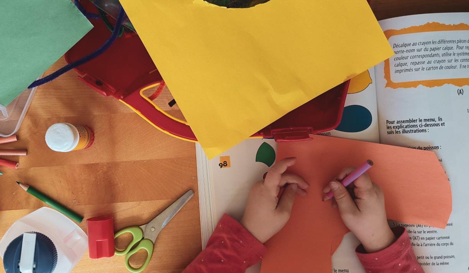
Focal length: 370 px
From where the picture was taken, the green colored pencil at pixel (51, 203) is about 53.0 cm away.
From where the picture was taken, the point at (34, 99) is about 53.8 cm away.
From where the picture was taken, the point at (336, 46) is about 39.6 cm away.
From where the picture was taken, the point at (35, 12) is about 36.0 cm away.
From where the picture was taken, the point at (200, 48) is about 38.0 cm away.
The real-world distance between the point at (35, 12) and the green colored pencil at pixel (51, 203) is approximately 28.6 cm.
